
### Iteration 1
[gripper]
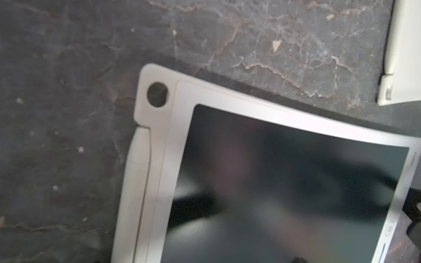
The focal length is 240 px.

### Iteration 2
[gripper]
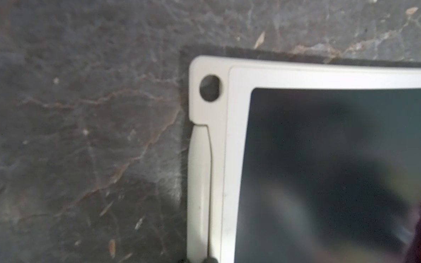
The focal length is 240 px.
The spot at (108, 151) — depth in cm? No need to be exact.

About 7 cm

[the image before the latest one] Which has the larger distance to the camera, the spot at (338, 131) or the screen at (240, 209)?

The spot at (338, 131)

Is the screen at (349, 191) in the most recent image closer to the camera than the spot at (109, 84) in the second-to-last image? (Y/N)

N

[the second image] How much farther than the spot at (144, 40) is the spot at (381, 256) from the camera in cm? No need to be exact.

About 8 cm

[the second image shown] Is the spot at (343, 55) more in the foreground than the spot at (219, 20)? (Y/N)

N

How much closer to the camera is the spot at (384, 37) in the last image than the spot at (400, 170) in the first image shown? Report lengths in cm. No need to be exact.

10 cm

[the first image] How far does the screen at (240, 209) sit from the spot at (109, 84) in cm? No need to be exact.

About 8 cm

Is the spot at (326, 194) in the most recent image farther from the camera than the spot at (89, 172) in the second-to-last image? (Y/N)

Y

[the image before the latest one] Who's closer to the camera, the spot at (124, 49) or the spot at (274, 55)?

The spot at (124, 49)

